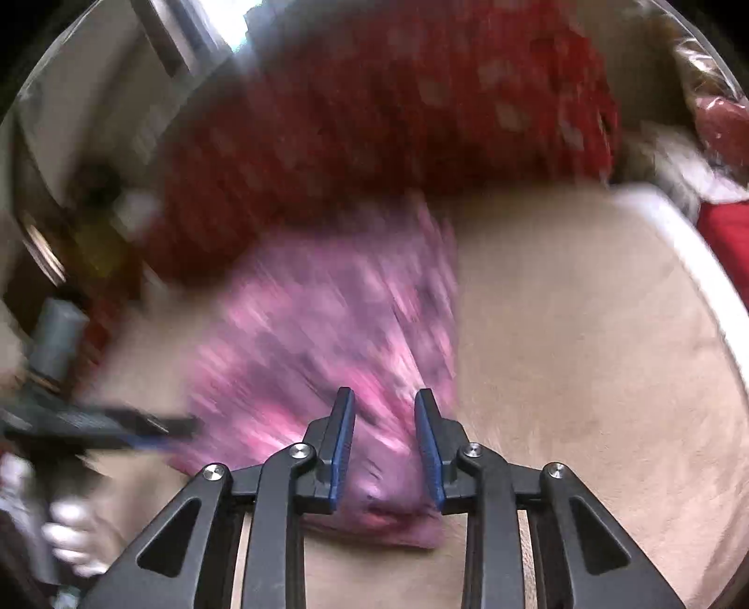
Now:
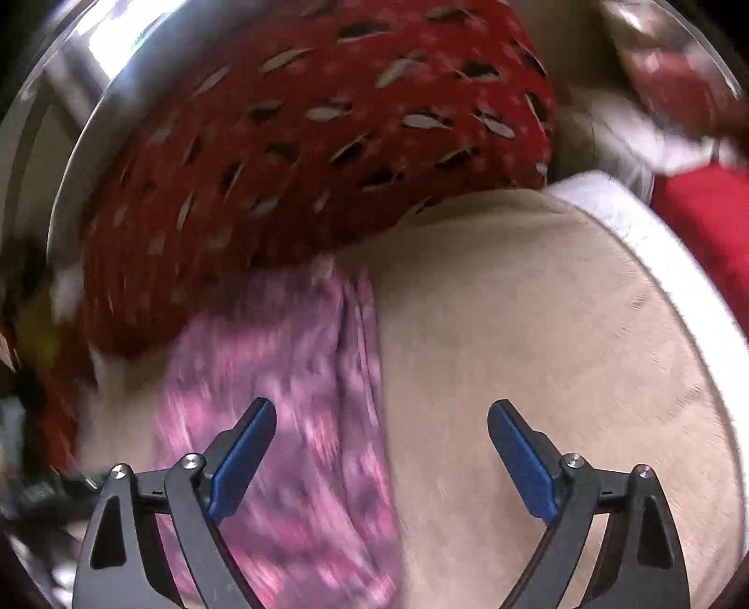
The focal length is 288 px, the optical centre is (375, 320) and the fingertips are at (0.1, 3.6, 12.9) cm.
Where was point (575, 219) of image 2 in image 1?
[629, 220]
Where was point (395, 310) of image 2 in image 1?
[470, 257]
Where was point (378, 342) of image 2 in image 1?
[456, 280]
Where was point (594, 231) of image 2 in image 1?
[644, 232]
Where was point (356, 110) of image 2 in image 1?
[453, 91]
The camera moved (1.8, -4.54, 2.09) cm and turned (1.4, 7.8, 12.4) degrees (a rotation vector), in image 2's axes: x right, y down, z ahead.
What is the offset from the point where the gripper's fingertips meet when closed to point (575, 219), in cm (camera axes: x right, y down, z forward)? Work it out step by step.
In image 1: (629, 220)
Lens distortion: too large to triangulate
Depth ~ 15.4 cm
Right of the camera ~ 13.8 cm
Down from the camera ~ -7.0 cm
From the fingertips = (right, down, depth) - fingertips = (13.8, -7.0, 15.4) - (0.1, 3.6, 12.9) = (13.7, -10.6, 2.5) cm
Between the fingers? no
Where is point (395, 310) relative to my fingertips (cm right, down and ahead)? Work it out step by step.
In image 1: (470, 257)
Lens distortion: small
With the camera's turn undone = (470, 257) rotated by (-1.4, -7.8, -12.4) degrees = (414, 252)
Disparity in y = 252 - 310 = -58 px
Pixels from centre = 252 - 320 = -68 px
Depth = (focal length * move down - pixels from centre * move ahead) / disparity = (288 * (-4.54) - (-68) * 2.09) / (-58) = (-1307.52 - (-142.12)) / (-58) = -1165.4 / (-58) = 20.1 cm
Right of the camera = (x - centre x) * depth / focal length = (395 - 375) * 20.1 / 288 = 1.4 cm
Down from the camera = (y - centre y) * depth / focal length = (310 - 320) * 20.1 / 288 = -0.7 cm
From the fingertips = (right, down, depth) - fingertips = (1.4, -0.7, 20.1) - (0.1, 3.6, 12.9) = (1.3, -4.3, 7.2) cm
Between the fingers? no
